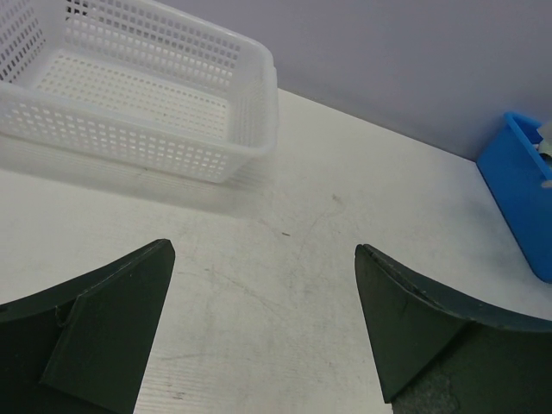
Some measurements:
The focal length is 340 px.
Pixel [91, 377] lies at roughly 8.6 cm from the camera.
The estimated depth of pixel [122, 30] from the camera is 51.1 cm.
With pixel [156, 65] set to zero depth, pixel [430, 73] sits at 14.8 cm.
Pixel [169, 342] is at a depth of 32.4 cm.
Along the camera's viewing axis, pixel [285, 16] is 61.8 cm out.
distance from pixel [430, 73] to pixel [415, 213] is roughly 31.5 cm
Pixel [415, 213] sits 59.7 cm from the camera.
